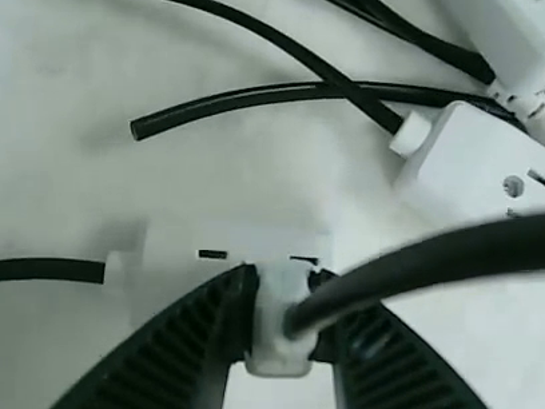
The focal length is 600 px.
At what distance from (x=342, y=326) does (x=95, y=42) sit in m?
0.103

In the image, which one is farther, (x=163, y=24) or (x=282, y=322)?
(x=163, y=24)

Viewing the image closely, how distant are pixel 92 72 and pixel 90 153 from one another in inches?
0.85

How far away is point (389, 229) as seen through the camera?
166 mm

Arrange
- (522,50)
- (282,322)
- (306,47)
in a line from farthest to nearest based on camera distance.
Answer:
(306,47) > (522,50) > (282,322)

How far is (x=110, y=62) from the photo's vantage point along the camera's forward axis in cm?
16.2

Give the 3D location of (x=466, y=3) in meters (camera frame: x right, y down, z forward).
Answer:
(0.050, -0.052, 0.156)

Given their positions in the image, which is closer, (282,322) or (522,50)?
(282,322)

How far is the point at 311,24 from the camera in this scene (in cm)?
17.1

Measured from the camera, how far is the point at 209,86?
0.165m

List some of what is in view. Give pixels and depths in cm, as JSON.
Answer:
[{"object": "white socket", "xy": [222, 251], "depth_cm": 14.6}, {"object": "small white plug", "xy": [278, 336], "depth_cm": 11.8}]

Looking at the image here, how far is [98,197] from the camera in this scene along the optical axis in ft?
0.516

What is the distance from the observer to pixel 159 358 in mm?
100

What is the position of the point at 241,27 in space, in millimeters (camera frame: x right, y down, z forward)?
(-9, -49, 168)

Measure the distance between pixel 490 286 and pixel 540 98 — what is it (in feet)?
0.174

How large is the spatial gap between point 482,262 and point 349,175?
0.106 metres

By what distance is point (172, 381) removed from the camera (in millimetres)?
96

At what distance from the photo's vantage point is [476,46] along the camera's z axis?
0.159 m
